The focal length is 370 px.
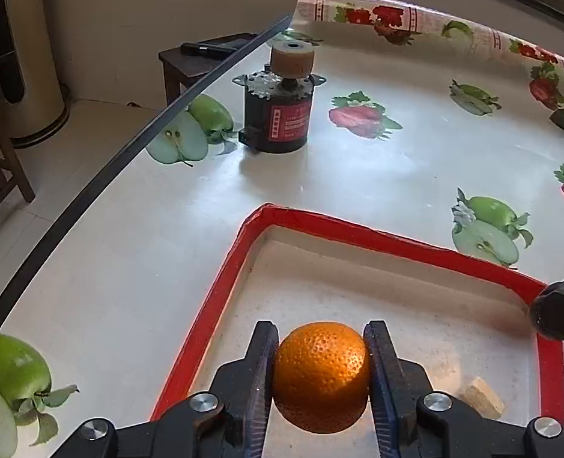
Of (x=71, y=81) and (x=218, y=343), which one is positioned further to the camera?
(x=71, y=81)

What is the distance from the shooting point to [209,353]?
0.631ft

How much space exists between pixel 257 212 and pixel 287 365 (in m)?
0.133

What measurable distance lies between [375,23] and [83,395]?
1.620 ft

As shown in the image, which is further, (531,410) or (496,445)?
(531,410)

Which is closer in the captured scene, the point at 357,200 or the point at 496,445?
the point at 496,445

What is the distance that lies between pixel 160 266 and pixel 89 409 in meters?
0.101

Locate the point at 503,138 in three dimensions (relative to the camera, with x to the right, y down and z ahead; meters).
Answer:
(0.257, -0.108, 0.370)

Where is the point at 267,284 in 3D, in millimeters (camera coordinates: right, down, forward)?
(-9, 34, 225)

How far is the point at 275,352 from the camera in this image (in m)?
0.111

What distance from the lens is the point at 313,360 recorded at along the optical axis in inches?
3.90

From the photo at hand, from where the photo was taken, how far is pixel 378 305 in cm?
21.8

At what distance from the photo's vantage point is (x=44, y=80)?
1.425 metres

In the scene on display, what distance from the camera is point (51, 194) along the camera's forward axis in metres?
1.323

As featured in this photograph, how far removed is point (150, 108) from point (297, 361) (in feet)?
6.098

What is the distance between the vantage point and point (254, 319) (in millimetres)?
209

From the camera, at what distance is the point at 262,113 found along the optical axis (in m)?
0.287

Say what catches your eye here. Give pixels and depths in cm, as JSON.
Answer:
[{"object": "red-rimmed tray", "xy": [397, 240], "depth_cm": 21.7}]
